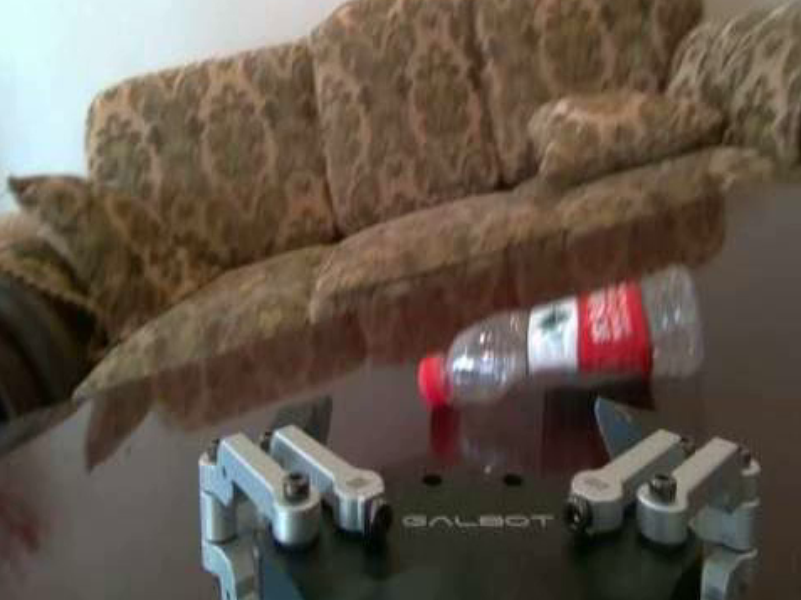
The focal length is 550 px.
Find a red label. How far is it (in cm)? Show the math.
Position in the image: (615, 333)
Edges: (578, 329), (647, 329)
Size in pixels = 647 - 578 = 69 px
Real size ≈ 5.0 cm
Distance = focal length · real size / size in pixels = 550 · 5.0 / 69 = 39.9 cm
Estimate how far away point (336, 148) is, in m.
1.723
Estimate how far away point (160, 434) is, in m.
0.604
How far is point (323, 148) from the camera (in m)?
1.730
